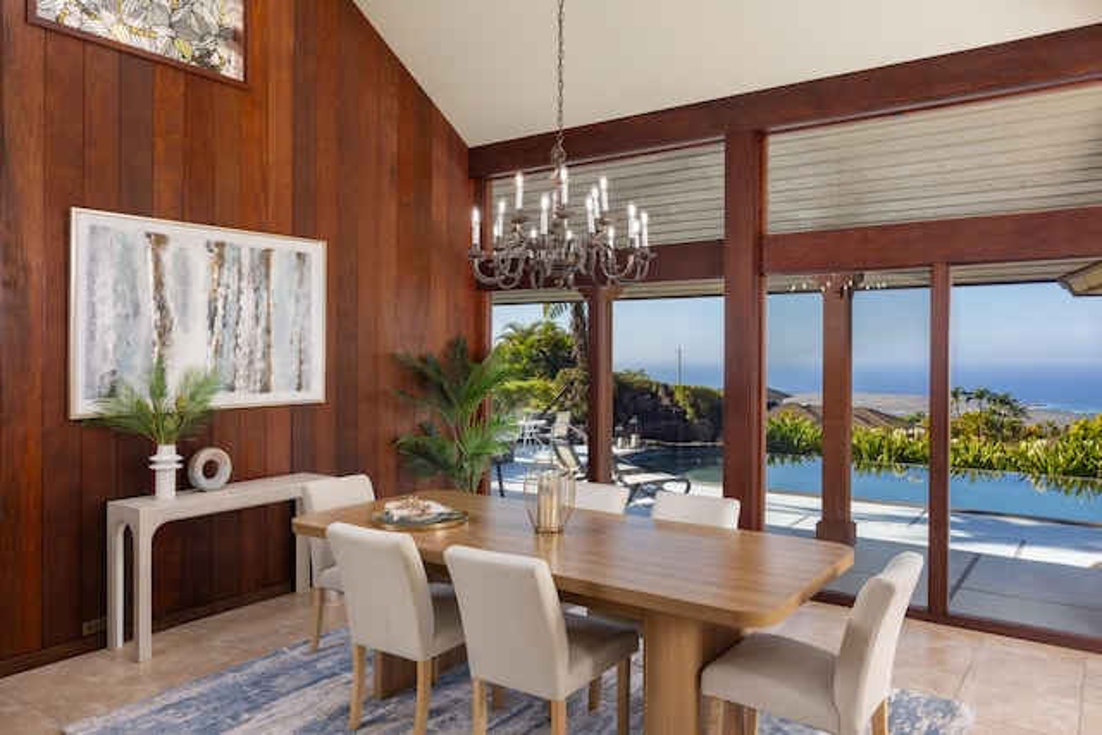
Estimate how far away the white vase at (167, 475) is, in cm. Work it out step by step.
Endpoints: (165, 444), (165, 500)
Actual span: about 27.5 cm
Span in pixels = 500 - 444 = 56 px
Focal length: about 790 px
Depth = focal length * actual span / span in pixels = 790 * 27.5 / 56 = 387.9 cm
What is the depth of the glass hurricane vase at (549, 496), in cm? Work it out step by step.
Endpoints: (548, 458), (548, 534)
Actual span: about 30.1 cm
Span in pixels = 534 - 458 = 76 px
Depth = focal length * actual span / span in pixels = 790 * 30.1 / 76 = 312.9 cm
